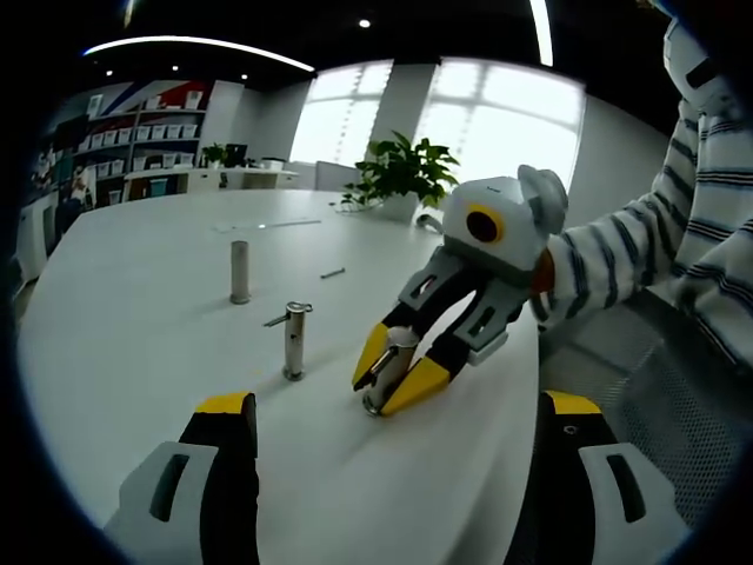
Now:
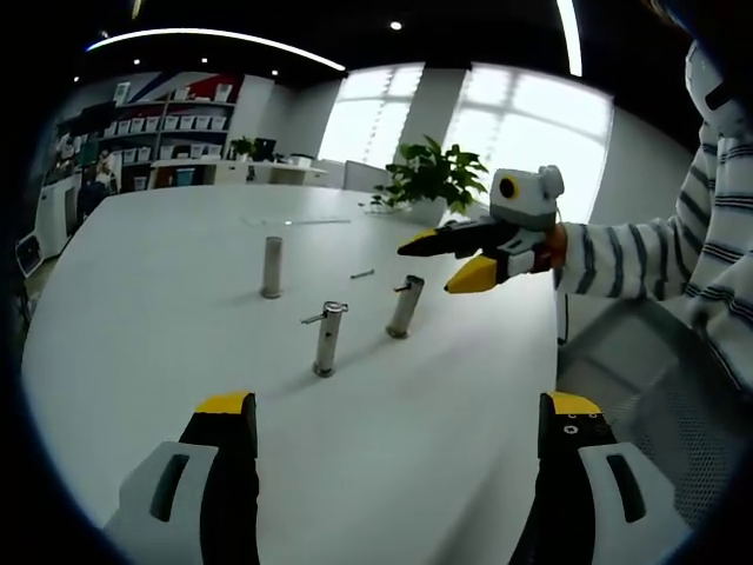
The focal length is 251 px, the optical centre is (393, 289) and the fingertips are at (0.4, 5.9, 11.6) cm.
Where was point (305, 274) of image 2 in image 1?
[276, 277]
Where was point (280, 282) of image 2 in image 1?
[248, 287]
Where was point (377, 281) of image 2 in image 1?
[348, 279]
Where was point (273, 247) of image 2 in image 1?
[238, 252]
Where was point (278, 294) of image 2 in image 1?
[246, 299]
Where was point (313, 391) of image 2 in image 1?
[285, 395]
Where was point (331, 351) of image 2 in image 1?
[299, 353]
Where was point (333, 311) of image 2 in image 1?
[295, 312]
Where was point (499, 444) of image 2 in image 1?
[497, 439]
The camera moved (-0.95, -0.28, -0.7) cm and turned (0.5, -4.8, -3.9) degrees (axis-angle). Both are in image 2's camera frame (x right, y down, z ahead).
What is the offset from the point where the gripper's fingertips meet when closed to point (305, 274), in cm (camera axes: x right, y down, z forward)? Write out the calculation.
Same point in image 1: (276, 277)
Lens distortion: small
Corrected for the turn = (276, 277) rotated by (-0.5, 4.8, 3.9) degrees = (302, 273)
Parallax in x = 302 - 305 = -3 px, too small to triangulate
Estimated depth ≈ 32.3 cm
Right of the camera ≈ -11.8 cm
Down from the camera ≈ -1.9 cm
Offset = (right, down, depth) - fingertips = (-11.8, -1.9, 32.3) - (0.4, 5.9, 11.6) = (-12.2, -7.8, 20.7) cm
Is that point where the fingertips would close? no
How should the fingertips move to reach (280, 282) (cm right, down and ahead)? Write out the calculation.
Same point in image 1: (248, 287)
Lens distortion: too large to triangulate
Estimated depth ≈ 28.8 cm
Right of the camera ≈ -13.9 cm
Down from the camera ≈ -0.8 cm
Offset = (right, down, depth) - fingertips = (-13.9, -0.8, 28.8) - (0.4, 5.9, 11.6) = (-14.3, -6.7, 17.2) cm
Is that point where the fingertips would close? no
